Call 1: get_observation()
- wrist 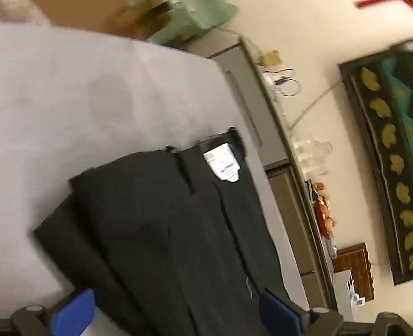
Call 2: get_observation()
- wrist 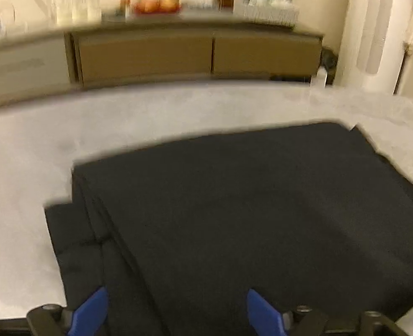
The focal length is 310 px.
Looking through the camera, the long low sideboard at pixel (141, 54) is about 123 cm away.
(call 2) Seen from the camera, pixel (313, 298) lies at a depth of 14 cm.
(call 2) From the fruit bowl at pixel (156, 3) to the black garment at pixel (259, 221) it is 138 cm.
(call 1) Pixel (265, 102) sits 148 cm from the camera.
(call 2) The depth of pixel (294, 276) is 15 cm.
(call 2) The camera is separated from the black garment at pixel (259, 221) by 18 cm.
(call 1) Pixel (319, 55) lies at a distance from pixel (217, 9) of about 64 cm.
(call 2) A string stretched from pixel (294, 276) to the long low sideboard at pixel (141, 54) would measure 124 cm.
